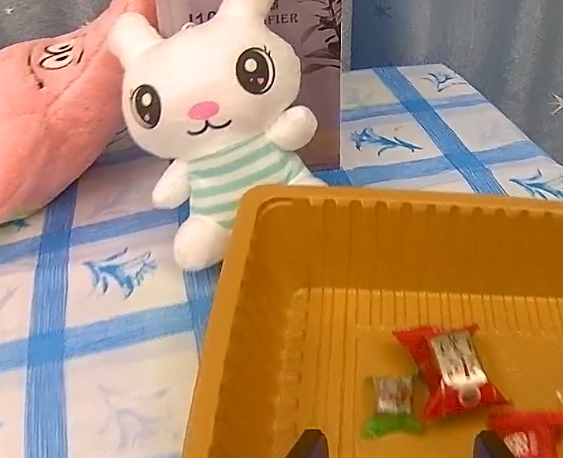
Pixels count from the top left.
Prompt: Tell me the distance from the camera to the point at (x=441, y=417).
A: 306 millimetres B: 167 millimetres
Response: A

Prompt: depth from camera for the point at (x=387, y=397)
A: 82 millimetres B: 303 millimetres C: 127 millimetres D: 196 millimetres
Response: B

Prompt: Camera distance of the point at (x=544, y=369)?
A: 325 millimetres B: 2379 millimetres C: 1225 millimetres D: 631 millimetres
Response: A

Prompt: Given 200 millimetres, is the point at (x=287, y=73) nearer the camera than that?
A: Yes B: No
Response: B

